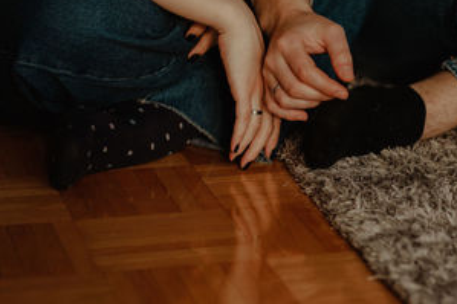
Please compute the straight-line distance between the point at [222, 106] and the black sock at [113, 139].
About 0.18m apart.
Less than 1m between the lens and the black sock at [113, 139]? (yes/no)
No
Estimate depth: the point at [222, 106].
I'd say 1.66m.
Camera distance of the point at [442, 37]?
About 1.70m from the camera.
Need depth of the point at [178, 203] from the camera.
I'd estimate 1.51m.
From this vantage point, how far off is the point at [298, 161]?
Around 1.62m.
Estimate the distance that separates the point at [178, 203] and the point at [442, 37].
Roughly 0.47m in a straight line.
